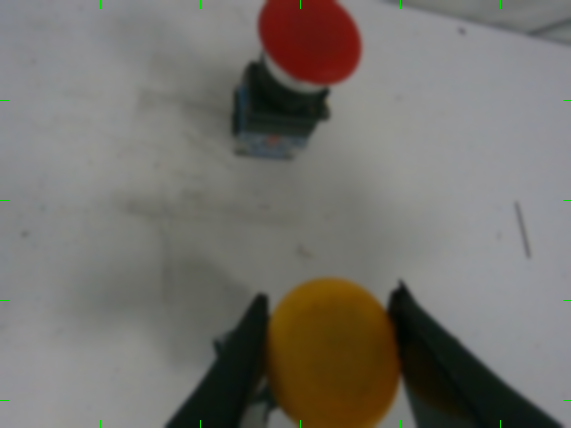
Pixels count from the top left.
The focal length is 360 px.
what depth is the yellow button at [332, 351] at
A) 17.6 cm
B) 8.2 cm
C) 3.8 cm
B
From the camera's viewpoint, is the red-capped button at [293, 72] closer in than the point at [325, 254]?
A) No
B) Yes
B
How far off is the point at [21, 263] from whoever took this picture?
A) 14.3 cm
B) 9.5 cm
A
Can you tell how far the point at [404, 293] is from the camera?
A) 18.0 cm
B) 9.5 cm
B
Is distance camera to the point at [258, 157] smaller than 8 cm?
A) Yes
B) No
B
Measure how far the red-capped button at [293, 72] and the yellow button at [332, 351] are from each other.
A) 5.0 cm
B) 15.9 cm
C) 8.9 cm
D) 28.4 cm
C
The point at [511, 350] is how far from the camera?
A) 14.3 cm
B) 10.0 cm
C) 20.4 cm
C
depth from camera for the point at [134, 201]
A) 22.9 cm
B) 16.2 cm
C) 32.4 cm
B
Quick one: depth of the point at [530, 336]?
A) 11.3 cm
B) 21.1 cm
B
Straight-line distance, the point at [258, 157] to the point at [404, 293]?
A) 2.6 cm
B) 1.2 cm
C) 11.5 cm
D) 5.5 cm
C
